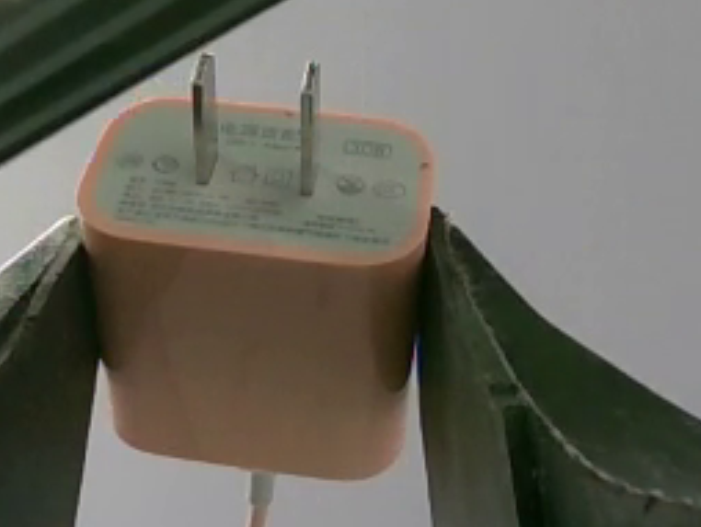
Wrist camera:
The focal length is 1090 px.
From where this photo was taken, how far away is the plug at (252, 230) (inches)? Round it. 5
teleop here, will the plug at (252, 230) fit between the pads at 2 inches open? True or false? True
